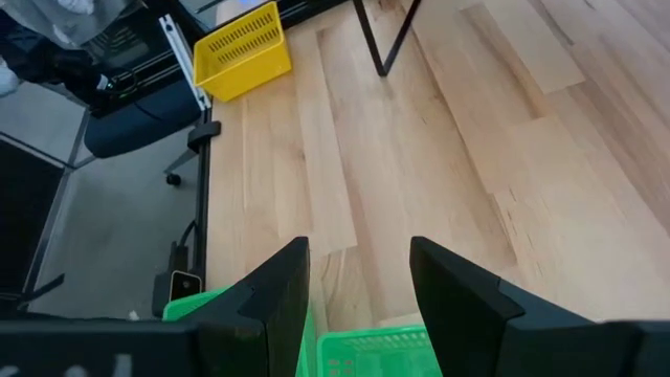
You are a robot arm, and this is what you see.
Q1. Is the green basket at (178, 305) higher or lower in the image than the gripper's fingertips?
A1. In the image, the green basket at (178, 305) appears lower than the gripper's fingertips.

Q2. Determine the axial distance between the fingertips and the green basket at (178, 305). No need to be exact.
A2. Along where the gripper points, the separation between its tips and the green basket at (178, 305) is 18 cm.

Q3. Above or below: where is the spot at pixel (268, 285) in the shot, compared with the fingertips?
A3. The spot at pixel (268, 285) appears below the fingertips in the shot.

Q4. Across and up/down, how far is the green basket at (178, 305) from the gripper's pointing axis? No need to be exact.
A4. Aligning the claw with the green basket at (178, 305) in gripper coordinates takes 16 cm left and 17 cm down.

